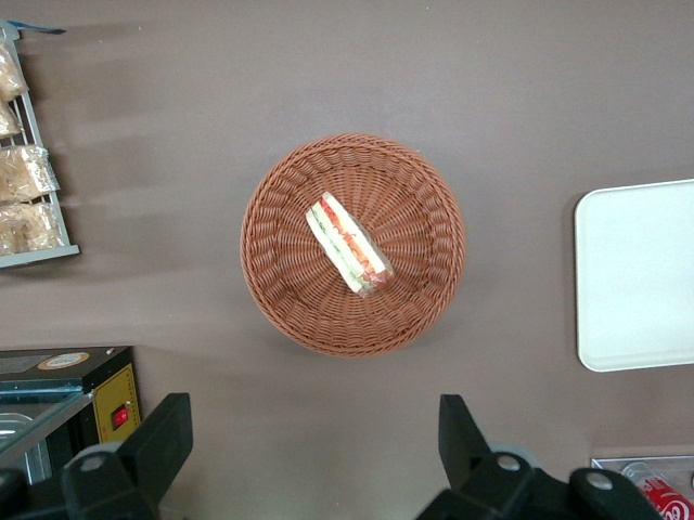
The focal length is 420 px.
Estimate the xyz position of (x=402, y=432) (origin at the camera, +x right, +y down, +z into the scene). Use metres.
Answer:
(0.082, 0.259, 0.650)

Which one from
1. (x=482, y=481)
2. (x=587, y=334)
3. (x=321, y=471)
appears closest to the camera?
(x=482, y=481)

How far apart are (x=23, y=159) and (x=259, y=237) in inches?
13.35

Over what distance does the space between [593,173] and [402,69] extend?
299 millimetres

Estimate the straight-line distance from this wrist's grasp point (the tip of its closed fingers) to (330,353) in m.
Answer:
0.420

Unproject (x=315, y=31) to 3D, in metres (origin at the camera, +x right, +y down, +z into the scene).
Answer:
(-0.047, -0.314, 0.561)

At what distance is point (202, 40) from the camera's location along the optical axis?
1.865 ft

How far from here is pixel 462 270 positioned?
0.549m

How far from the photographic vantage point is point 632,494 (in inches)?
3.61

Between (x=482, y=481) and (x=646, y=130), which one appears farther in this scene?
(x=646, y=130)

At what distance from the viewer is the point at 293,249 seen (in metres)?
0.598

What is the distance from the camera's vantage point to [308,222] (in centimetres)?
56.1

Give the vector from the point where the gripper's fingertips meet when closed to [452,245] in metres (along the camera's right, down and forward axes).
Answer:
(0.146, -0.079, 0.386)

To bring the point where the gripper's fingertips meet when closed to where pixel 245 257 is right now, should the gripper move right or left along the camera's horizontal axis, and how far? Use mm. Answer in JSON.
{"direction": "left", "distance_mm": 127}

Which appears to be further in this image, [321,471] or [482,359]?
[321,471]

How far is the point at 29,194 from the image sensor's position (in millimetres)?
577

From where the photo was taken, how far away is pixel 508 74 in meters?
0.561

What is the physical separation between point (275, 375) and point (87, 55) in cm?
52.6

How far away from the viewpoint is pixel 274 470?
2.196 feet

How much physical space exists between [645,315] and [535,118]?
0.327 m

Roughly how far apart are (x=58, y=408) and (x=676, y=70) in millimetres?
879

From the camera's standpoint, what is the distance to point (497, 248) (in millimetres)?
599

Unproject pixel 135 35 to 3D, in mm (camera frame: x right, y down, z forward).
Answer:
(-293, -315, 570)

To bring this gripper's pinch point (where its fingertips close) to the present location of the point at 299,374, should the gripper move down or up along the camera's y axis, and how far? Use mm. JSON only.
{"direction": "down", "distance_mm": 113}

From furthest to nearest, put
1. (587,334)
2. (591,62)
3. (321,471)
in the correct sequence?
1. (321,471)
2. (587,334)
3. (591,62)

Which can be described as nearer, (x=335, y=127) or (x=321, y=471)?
(x=335, y=127)

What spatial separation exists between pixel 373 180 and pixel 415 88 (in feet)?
0.448
